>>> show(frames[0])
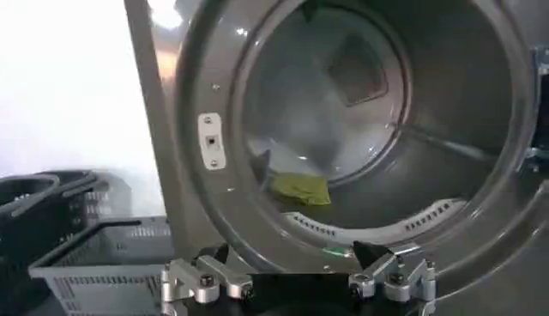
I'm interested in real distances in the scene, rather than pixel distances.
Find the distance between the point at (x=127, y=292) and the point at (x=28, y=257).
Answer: 3.7 centimetres.
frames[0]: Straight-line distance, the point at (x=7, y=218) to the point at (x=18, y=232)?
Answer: 0.6 centimetres.
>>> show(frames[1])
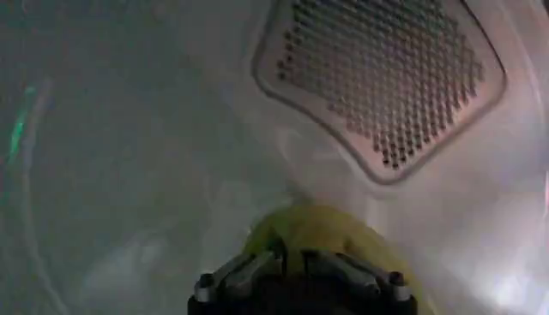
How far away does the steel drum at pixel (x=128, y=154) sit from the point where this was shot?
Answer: 16.3 centimetres.
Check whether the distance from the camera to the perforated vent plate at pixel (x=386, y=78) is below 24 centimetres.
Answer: Yes.
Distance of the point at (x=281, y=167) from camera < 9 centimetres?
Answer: No.
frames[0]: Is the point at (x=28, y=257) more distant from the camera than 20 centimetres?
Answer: No.
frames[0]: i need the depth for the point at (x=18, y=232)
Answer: 8.1 centimetres.
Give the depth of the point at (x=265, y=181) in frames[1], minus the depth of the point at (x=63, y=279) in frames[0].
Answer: 9.4 centimetres.
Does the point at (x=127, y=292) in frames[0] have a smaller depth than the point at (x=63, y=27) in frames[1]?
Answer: Yes.
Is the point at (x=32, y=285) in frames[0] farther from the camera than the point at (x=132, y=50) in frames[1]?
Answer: No.
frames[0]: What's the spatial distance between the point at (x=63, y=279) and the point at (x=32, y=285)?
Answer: 2.4 centimetres.
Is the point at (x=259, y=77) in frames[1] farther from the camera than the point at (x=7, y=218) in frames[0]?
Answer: Yes.
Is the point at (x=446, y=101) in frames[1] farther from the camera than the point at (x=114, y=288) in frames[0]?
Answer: Yes.
